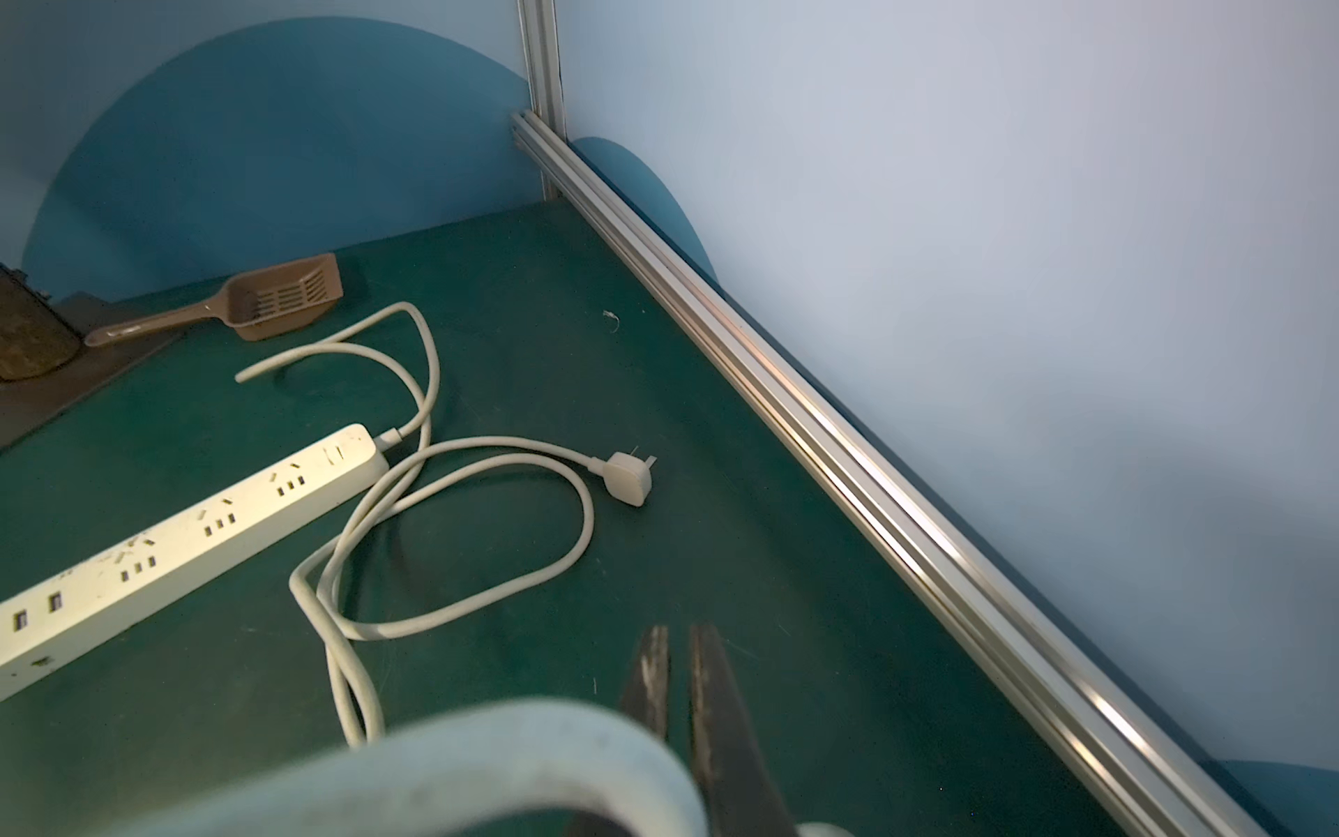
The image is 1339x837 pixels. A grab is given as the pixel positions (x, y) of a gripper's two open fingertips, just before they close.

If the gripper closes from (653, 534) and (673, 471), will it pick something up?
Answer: No

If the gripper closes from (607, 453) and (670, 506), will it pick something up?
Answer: Yes

